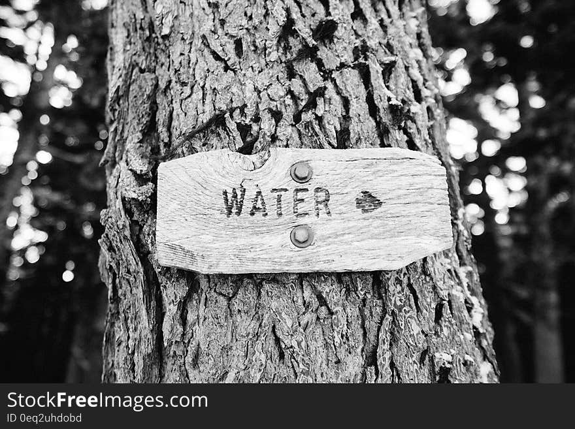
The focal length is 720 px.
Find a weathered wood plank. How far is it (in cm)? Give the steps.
Position in the image: (276, 203)
Endpoints: (159, 216), (449, 208)
Apparent size = √((449 - 159)² + (216 - 208)²) = 290 px
True size ≈ 40.0 cm
Distance = focal length × true size / apparent size = 720 × 40.0 / 290 = 99.3 cm
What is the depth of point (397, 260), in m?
0.990
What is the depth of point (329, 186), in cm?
99.7
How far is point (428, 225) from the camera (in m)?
1.000
